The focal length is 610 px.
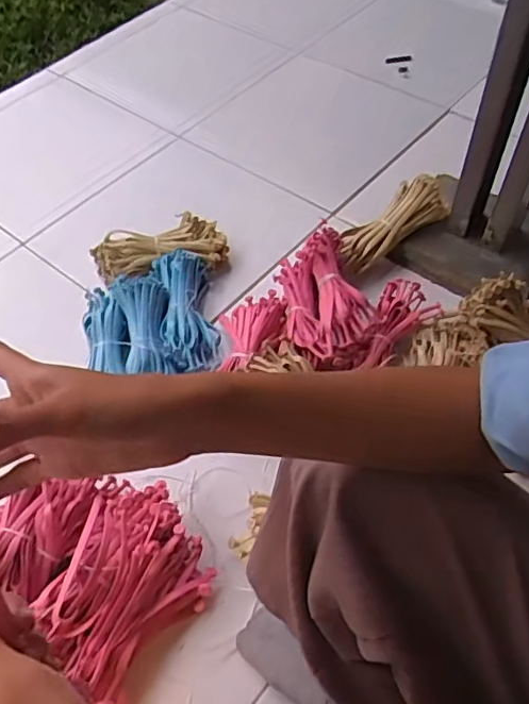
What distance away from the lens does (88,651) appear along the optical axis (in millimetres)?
641

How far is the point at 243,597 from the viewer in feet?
2.316

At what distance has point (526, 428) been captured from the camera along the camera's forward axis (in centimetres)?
32.6

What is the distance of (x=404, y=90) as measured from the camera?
1300 mm

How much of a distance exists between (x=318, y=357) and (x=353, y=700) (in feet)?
1.342

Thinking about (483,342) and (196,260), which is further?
(196,260)

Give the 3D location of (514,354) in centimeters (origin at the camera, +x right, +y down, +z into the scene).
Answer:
(14.5, 0.2, 35.6)

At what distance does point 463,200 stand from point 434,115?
1.790 ft

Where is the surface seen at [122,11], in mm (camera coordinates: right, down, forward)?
(-458, -1103, 1975)

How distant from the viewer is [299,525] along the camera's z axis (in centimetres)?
43.0

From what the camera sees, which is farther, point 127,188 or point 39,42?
point 39,42

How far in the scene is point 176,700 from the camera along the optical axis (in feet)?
2.138

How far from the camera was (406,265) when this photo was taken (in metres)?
0.965

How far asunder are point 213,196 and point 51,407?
3.525ft

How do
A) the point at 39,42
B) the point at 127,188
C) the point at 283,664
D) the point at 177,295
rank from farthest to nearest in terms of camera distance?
the point at 39,42
the point at 127,188
the point at 177,295
the point at 283,664

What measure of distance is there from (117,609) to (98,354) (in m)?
0.347

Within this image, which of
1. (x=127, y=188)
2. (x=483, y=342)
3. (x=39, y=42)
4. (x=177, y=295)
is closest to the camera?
(x=483, y=342)

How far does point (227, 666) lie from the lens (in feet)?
2.210

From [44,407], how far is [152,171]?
3.237 ft

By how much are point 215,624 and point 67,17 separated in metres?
1.841

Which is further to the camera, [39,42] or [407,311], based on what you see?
[39,42]

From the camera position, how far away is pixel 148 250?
971 mm

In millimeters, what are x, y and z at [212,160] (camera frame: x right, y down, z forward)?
(-103, -381, 1211)
